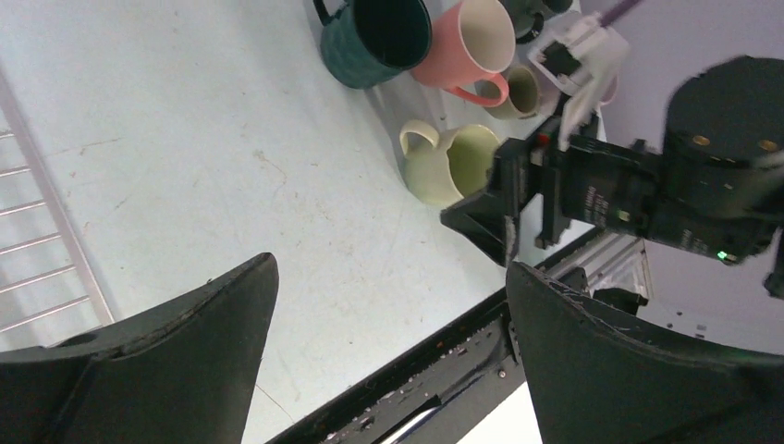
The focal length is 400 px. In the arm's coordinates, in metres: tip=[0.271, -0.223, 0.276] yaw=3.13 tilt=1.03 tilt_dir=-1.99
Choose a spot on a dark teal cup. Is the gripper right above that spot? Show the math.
Dark teal cup: at (376, 36)
Going straight down, the gripper lands at: (238, 249)
Error right in the picture ≈ 0.138 m
Error up in the picture ≈ 0.230 m
Picture right, in the arm's axes = (cos(yaw), sin(yaw)) = (cos(3.13), sin(3.13)) = (-1.000, 0.012)
Picture up, in the arm's axes = (-sin(yaw), cos(yaw)) = (-0.012, -1.000)
Move = error right × picture right + error up × picture up = 0.138 × (-1.000, 0.012) + 0.230 × (-0.012, -1.000) = (-0.141, -0.228) m
Goal = tip + move = (0.271, -0.223) + (-0.141, -0.228) = (0.130, -0.451) m
Length of the move = √((-0.141)² + (-0.228)²) = 0.268 m
Lined up (within 0.02 m)? 0.268 ≥ 0.02, so no
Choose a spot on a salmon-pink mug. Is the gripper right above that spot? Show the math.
Salmon-pink mug: at (445, 65)
Going straight down, the gripper lands at: (238, 249)
Error right in the picture ≈ 0.195 m
Error up in the picture ≈ 0.193 m
Picture right, in the arm's axes = (cos(yaw), sin(yaw)) = (cos(3.13), sin(3.13)) = (-1.000, 0.012)
Picture up, in the arm's axes = (-sin(yaw), cos(yaw)) = (-0.012, -1.000)
Move = error right × picture right + error up × picture up = 0.195 × (-1.000, 0.012) + 0.193 × (-0.012, -1.000) = (-0.197, -0.191) m
Goal = tip + move = (0.271, -0.223) + (-0.197, -0.191) = (0.074, -0.414) m
Length of the move = √((-0.197)² + (-0.191)²) = 0.274 m
Lined up (within 0.02 m)? 0.274 ≥ 0.02, so no
